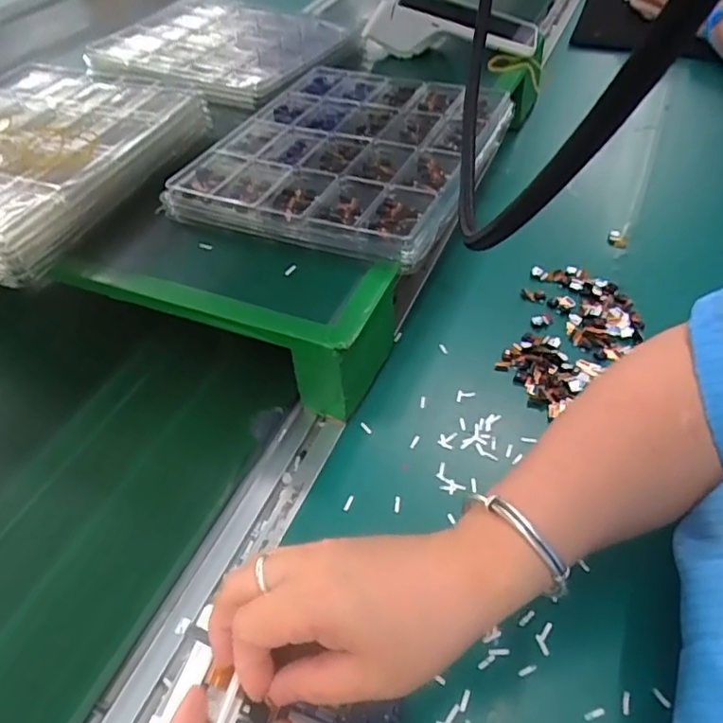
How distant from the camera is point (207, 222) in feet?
1.618

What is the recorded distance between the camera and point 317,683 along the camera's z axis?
0.260 m

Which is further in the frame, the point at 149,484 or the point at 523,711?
the point at 149,484

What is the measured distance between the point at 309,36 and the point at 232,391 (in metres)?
0.513

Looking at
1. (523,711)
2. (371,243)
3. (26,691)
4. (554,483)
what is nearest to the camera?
(554,483)

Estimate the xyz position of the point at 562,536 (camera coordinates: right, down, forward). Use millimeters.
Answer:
(94, 81, 276)

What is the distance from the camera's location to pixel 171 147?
0.600 m

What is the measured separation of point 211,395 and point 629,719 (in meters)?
0.413

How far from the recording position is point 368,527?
0.397 m

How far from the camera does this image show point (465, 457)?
42.7cm

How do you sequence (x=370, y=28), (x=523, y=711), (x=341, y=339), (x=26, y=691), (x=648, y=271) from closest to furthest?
(x=523, y=711) < (x=341, y=339) < (x=26, y=691) < (x=370, y=28) < (x=648, y=271)

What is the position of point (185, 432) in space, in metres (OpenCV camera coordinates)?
(-0.170, 0.068, 0.574)

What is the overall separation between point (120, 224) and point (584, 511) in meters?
0.424

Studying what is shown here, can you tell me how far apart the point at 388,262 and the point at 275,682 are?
0.921 feet

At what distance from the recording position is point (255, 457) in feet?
1.456

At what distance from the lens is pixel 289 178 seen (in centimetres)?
51.7

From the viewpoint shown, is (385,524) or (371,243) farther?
(371,243)

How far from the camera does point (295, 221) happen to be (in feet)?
1.505

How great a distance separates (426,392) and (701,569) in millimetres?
242

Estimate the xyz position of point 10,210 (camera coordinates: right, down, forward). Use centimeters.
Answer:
(-27.5, -11.9, 46.6)

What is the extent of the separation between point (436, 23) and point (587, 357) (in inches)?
19.02

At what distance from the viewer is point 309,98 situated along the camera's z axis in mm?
621

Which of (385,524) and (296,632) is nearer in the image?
(296,632)
